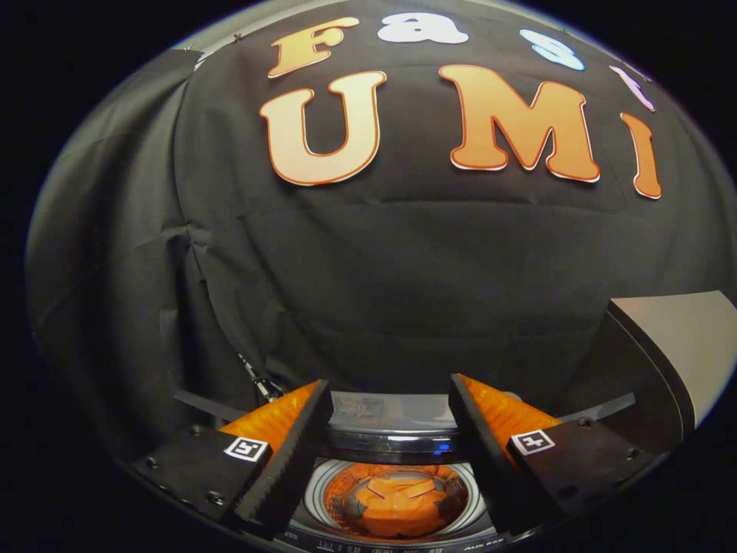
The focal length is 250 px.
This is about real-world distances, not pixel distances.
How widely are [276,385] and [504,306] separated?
0.828m

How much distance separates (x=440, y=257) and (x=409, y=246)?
74mm

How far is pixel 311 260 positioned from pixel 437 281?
1.043 ft

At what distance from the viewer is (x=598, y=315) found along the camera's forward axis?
47.4cm

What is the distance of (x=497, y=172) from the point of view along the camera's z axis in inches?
16.59

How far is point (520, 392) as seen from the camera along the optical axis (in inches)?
25.49

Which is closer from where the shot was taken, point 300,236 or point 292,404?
point 292,404

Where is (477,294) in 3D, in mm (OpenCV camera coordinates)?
(258, 49, 549)

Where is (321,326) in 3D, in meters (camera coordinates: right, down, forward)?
(-0.140, 0.168, 0.704)

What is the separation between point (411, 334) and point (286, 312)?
378mm

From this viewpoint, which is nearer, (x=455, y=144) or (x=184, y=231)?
(x=455, y=144)

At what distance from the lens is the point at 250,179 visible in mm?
559

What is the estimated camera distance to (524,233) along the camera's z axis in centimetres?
46.3

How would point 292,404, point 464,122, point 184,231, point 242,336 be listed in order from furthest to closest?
1. point 242,336
2. point 184,231
3. point 464,122
4. point 292,404

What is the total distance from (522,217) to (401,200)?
27.3 cm

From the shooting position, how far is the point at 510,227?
466mm

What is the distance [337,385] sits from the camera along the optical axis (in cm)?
80.5

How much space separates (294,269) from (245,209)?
24.5cm

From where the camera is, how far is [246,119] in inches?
18.84

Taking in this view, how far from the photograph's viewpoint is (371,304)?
62.9 cm

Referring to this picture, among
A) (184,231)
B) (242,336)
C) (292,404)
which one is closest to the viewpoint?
(292,404)

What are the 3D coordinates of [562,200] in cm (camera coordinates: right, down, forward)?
(43.2, -20.4, 40.2)

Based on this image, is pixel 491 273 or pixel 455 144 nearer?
pixel 455 144
